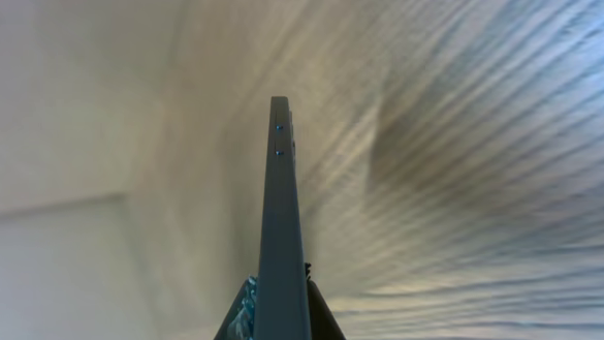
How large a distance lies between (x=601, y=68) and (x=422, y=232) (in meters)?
0.118

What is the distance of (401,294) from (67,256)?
84.3cm

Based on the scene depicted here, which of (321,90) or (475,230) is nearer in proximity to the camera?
(475,230)

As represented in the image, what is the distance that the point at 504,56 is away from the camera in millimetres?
165

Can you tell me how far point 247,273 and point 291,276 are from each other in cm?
35.7

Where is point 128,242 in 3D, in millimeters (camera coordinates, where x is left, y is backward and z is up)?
(462, -871, -192)

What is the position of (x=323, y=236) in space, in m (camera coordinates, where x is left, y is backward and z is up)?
(-0.018, -0.288, -0.057)

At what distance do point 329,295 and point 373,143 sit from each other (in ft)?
0.470

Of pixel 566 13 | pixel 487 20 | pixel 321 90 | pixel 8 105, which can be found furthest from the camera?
pixel 8 105

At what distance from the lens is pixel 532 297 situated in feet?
0.564

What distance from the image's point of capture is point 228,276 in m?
0.452

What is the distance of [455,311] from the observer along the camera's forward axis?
0.204m

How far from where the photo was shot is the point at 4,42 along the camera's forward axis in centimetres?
36.2

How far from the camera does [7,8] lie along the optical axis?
0.331 metres

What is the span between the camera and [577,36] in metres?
0.144

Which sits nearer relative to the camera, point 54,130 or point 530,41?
point 530,41

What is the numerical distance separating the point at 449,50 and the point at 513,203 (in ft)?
0.284

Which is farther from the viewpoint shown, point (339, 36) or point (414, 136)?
point (339, 36)

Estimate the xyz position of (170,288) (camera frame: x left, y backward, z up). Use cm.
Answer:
(27.3, -68.1, -24.7)

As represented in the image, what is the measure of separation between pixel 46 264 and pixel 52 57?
0.574 m

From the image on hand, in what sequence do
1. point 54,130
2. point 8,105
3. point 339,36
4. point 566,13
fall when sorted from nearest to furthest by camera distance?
1. point 566,13
2. point 339,36
3. point 8,105
4. point 54,130

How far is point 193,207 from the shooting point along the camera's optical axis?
511 mm

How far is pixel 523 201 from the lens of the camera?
16.8cm
